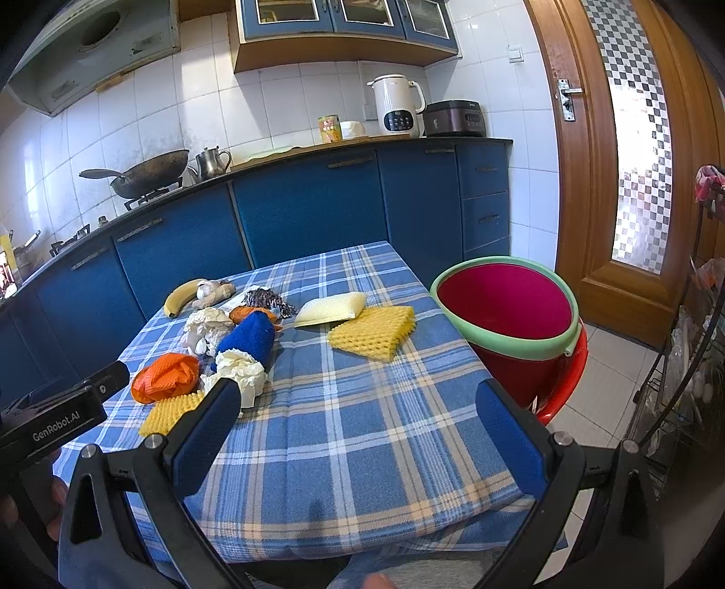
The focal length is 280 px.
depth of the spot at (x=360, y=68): 1.095 meters
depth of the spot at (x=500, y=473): 0.147 meters
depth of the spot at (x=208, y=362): 0.318 meters
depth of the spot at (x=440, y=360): 0.264 meters
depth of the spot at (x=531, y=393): 0.369 meters
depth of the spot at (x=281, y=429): 0.217 meters
